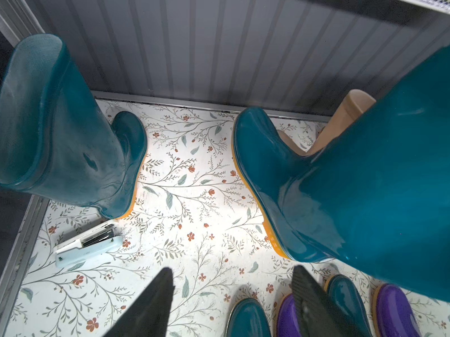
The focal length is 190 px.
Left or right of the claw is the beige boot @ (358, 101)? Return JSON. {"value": "right"}
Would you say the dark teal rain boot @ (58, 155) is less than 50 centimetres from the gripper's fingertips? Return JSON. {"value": true}
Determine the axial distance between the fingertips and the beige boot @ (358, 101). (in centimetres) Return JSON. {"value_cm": 23.1}
